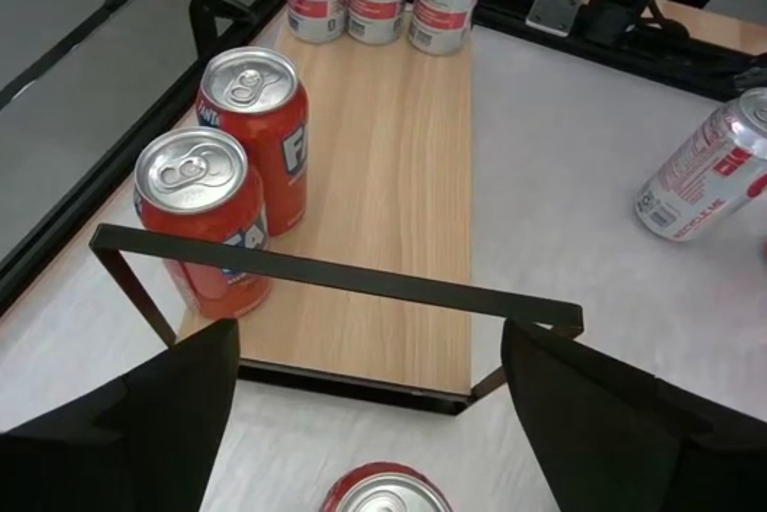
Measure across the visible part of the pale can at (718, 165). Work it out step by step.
Actual size ~ 6.3 cm
Edge pixels: (693, 134), (748, 200)
Size in pixels = sqrt((748 - 693)**2 + (200 - 134)**2) = 86 px
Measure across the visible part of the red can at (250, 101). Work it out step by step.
Actual size ~ 10.0 cm
Edge pixels: (220, 54), (307, 189)
Size in pixels = sqrt((307 - 220)**2 + (189 - 54)**2) = 161 px
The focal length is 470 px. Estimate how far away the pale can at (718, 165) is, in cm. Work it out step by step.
Distance from the camera = focal length * actual size / size in pixels = 470 * 6.3 / 86 = 34.4 cm
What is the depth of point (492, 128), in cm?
48.1
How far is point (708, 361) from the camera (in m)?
0.363
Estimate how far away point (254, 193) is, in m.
0.234
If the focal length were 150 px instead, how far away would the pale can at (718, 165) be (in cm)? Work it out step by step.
Distance from the camera = focal length * actual size / size in pixels = 150 * 6.3 / 86 = 11.0 cm
